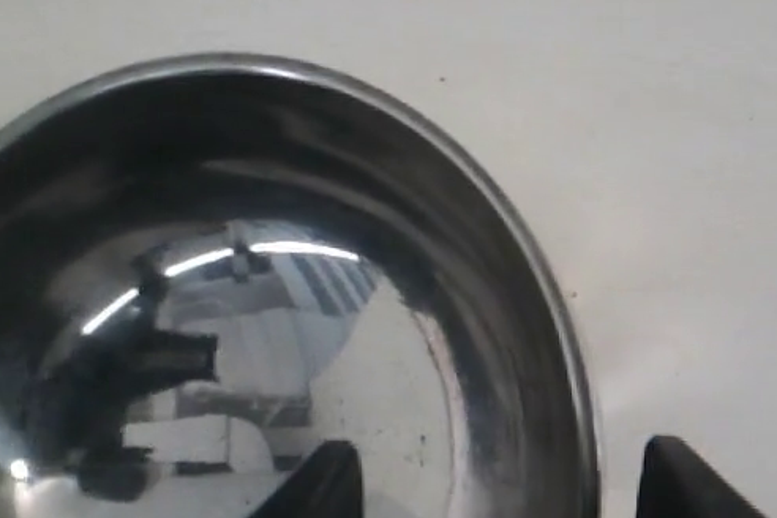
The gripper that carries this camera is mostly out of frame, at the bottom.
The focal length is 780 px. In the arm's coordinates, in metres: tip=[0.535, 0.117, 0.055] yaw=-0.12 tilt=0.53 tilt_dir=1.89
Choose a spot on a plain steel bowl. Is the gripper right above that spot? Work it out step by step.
Plain steel bowl: at (446, 386)
Where the gripper would land: (546, 465)
Gap right in the picture ≈ -0.018 m
Gap up in the picture ≈ 0.016 m
Picture right, in the arm's axes = (cos(yaw), sin(yaw)) = (cos(-0.12), sin(-0.12)) = (0.993, -0.120)
Picture up, in the arm's axes = (-sin(yaw), cos(yaw)) = (0.120, 0.993)
Move = gap right · picture right + gap up · picture up = -0.018 · (0.993, -0.120) + 0.016 · (0.120, 0.993) = (-0.016, 0.018) m
New position = tip + move = (0.535, 0.117) + (-0.016, 0.018) = (0.519, 0.135) m
Length of the move = √((-0.016)² + 0.018²) = 0.024 m
Lined up (within 0.02 m)? 0.024 ≥ 0.02, so no
